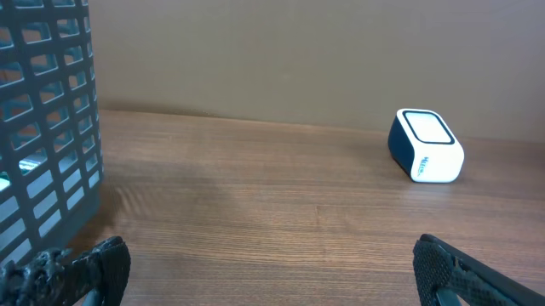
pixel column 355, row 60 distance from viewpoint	22.2 in
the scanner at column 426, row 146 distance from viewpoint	17.5 in
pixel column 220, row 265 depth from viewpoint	11.4 in
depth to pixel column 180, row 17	20.8 in
